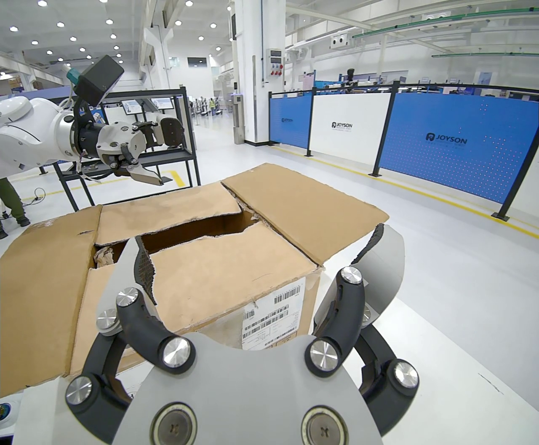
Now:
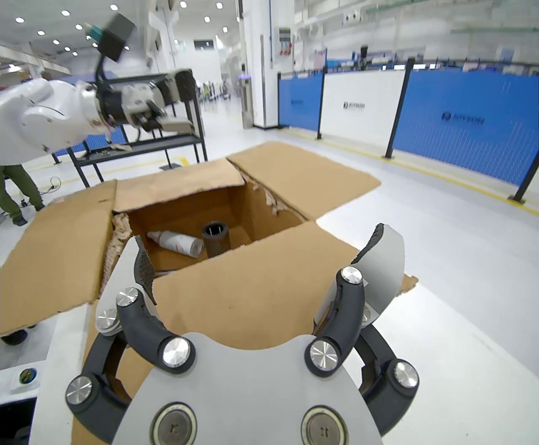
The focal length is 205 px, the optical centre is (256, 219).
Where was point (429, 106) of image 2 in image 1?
[413, 127]
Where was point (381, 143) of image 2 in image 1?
[368, 161]
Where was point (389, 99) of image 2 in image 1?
[375, 120]
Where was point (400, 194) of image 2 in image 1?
[388, 211]
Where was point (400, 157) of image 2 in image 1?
[386, 175]
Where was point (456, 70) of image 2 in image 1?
[437, 93]
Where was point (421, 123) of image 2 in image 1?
[406, 143]
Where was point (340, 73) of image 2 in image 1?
[328, 95]
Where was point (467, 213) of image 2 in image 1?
[453, 230]
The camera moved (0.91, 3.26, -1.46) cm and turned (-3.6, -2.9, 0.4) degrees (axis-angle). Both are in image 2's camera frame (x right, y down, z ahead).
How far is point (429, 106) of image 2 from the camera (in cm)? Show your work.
In image 1: (413, 127)
Lens distortion: too large to triangulate
Estimated depth ≈ 201.8 cm
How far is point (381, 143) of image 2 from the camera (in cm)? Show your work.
In image 1: (368, 161)
Lens distortion: too large to triangulate
Estimated depth ≈ 262.5 cm
